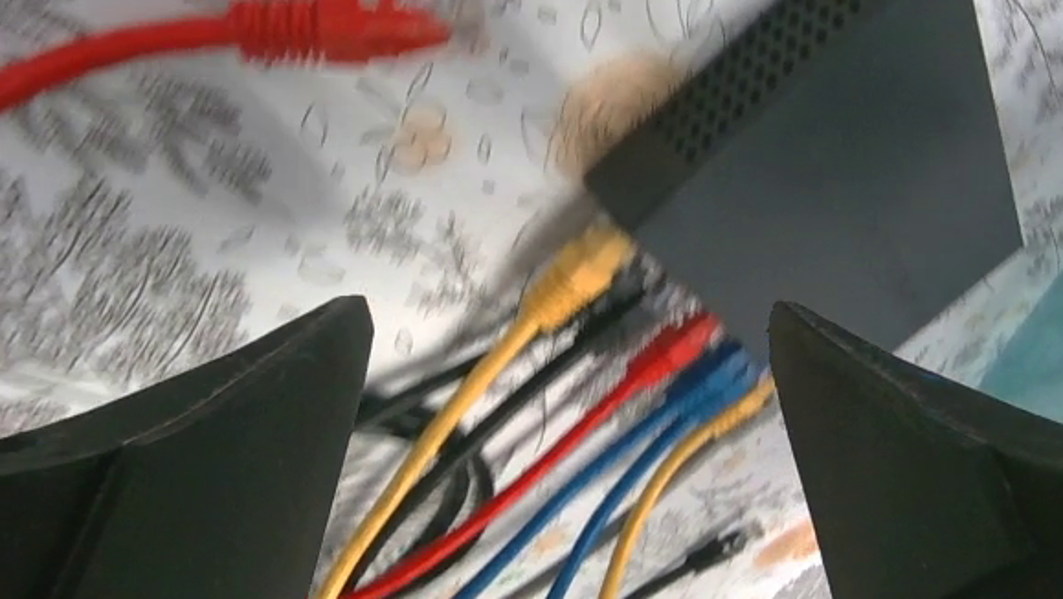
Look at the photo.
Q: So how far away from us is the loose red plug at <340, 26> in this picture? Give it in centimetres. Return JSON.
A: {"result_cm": 12.2}
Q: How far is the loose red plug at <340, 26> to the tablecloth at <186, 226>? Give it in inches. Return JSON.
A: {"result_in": 2.3}
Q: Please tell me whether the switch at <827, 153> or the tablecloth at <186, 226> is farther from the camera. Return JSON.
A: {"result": "switch"}
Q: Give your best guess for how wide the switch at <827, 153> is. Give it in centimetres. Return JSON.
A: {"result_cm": 9.7}
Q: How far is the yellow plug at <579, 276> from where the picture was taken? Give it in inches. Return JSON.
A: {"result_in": 7.2}
